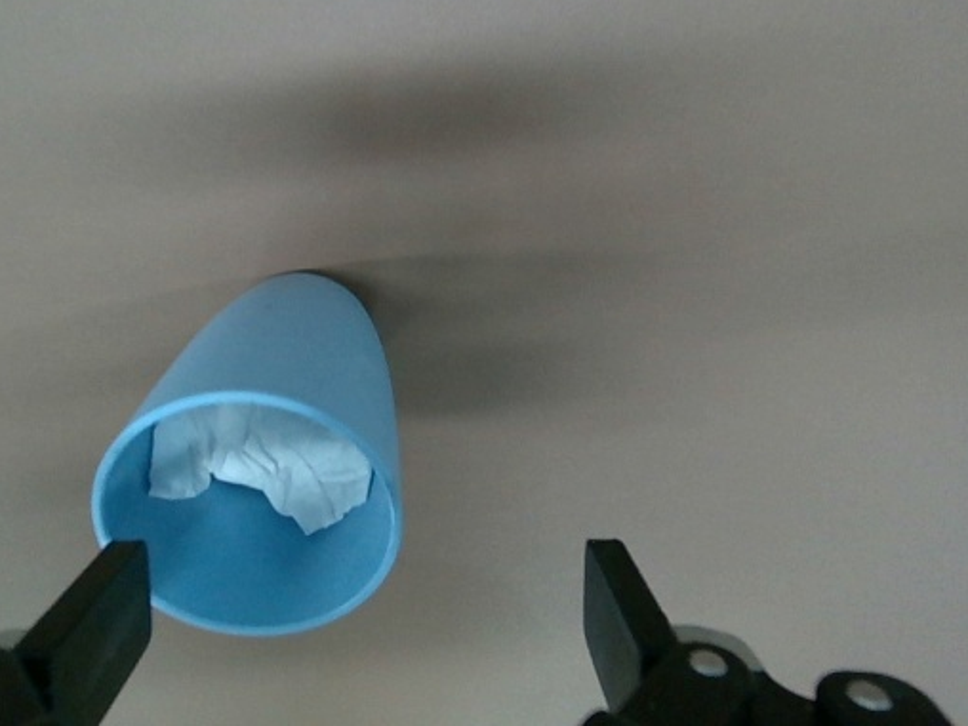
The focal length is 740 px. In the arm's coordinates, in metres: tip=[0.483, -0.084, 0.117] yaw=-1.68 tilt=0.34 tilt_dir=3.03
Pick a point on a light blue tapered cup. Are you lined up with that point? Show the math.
Light blue tapered cup: at (292, 345)
Going straight down, the gripper lands at: (378, 421)
Offset right in the image ≈ -0.022 m
Offset up in the image ≈ 0.025 m
Image right, in the arm's axes = (cos(yaw), sin(yaw)) = (cos(-1.68), sin(-1.68)) = (-0.109, -0.994)
Image up, in the arm's axes = (-sin(yaw), cos(yaw)) = (0.994, -0.109)
Move = offset right * image right + offset up * image up = -0.022 * (-0.109, -0.994) + 0.025 * (0.994, -0.109) = (0.027, 0.019) m
Goal = tip + move = (0.483, -0.084) + (0.027, 0.019) = (0.510, -0.065) m
Length of the move = sqrt(0.027^2 + 0.019^2) = 0.033 m
Lined up (within 0.02 m)? 0.033 >= 0.02, so no
